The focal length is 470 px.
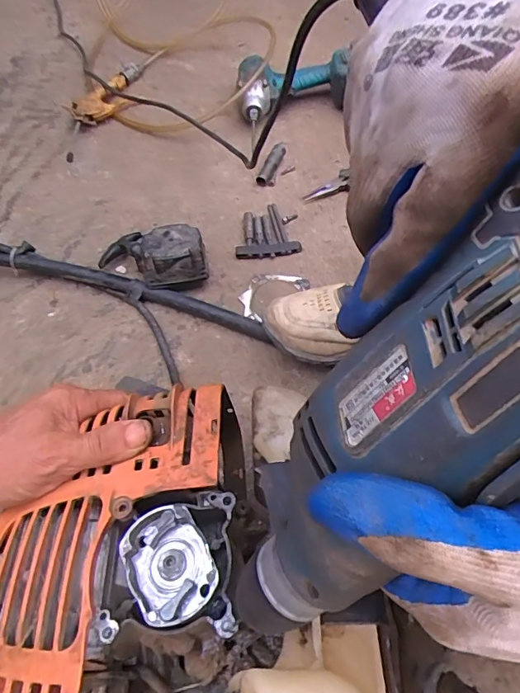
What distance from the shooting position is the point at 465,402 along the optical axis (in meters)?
0.146

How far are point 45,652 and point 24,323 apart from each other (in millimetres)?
470

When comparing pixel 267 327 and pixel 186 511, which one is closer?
pixel 186 511

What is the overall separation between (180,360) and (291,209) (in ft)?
0.944

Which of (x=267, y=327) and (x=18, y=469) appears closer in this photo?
(x=18, y=469)

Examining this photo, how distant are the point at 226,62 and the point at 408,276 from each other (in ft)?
3.074

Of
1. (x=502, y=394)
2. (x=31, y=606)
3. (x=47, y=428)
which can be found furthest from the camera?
(x=47, y=428)

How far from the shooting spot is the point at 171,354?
0.593 m

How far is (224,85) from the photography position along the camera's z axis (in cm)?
90.4

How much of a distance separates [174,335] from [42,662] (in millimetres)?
406

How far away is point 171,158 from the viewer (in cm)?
76.8

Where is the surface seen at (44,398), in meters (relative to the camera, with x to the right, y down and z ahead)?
(-0.151, 0.036, 0.327)

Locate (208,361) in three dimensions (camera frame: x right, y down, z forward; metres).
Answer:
(-0.065, 0.019, 0.589)

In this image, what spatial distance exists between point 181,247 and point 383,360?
0.479 metres

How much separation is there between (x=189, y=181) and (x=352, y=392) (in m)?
0.657

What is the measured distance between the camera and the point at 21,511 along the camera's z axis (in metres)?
0.302

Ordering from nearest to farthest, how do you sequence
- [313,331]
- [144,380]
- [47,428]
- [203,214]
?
[47,428] < [313,331] < [144,380] < [203,214]

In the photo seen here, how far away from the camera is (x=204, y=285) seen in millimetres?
628

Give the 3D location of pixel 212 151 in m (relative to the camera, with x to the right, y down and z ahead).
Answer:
(-0.077, -0.318, 0.763)

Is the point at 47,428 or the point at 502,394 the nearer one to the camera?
the point at 502,394

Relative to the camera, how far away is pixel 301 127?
31.19 inches

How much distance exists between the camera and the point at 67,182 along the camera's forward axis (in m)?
0.759

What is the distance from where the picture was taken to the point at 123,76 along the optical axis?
84.7cm
